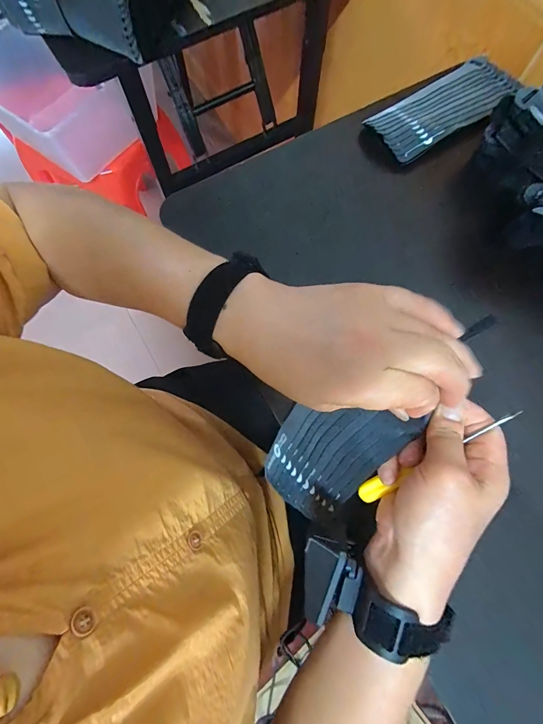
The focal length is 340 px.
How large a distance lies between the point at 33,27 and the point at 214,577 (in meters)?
0.693

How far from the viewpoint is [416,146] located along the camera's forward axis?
409mm

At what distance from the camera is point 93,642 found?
0.580 feet

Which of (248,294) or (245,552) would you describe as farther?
(245,552)

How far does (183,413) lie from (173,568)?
18.1 cm

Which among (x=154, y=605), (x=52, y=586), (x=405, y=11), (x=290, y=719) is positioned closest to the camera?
(x=52, y=586)

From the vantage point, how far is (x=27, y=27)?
17.85 inches

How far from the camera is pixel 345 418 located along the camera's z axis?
278 millimetres

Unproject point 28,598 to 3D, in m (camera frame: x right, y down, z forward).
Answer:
(-0.120, 0.117, 0.169)

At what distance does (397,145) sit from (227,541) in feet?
1.517

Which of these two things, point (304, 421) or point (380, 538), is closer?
point (380, 538)

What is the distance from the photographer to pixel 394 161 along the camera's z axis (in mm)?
424

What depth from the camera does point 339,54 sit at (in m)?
0.662

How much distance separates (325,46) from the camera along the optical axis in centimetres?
64.1

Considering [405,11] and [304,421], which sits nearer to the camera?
[304,421]

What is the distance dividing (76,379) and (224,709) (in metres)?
0.224

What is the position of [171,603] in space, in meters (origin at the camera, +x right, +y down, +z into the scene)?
(-0.061, 0.148, 0.209)

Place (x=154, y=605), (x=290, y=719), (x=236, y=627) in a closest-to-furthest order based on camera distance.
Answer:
(x=154, y=605) → (x=236, y=627) → (x=290, y=719)

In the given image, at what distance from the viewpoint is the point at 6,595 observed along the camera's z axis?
16.2cm

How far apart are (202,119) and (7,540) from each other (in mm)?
1429

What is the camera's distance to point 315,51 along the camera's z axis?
622 millimetres

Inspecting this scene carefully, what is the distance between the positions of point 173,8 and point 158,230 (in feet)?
1.391

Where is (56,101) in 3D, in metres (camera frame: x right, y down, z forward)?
(-0.485, -0.587, 0.768)
